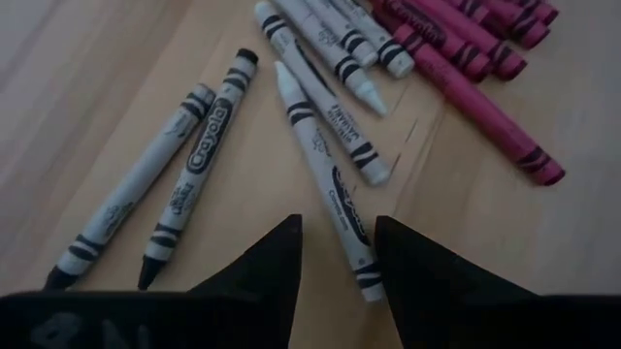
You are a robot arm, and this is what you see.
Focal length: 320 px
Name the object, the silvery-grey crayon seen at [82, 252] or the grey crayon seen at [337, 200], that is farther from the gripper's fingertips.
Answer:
the silvery-grey crayon
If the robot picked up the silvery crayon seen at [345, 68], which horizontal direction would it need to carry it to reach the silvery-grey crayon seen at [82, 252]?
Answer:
left
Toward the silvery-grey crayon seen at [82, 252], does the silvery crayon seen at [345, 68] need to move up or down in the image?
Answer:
down
